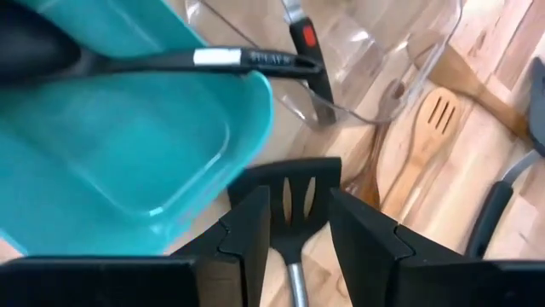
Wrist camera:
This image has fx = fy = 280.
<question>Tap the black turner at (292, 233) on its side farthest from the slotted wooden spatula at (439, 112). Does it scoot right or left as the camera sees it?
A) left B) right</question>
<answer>B</answer>
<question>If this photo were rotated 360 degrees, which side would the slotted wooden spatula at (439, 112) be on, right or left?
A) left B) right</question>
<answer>B</answer>
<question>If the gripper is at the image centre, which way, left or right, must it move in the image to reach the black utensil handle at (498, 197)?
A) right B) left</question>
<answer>A</answer>
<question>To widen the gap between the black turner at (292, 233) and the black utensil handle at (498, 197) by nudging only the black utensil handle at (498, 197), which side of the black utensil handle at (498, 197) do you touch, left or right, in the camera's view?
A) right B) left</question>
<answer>B</answer>
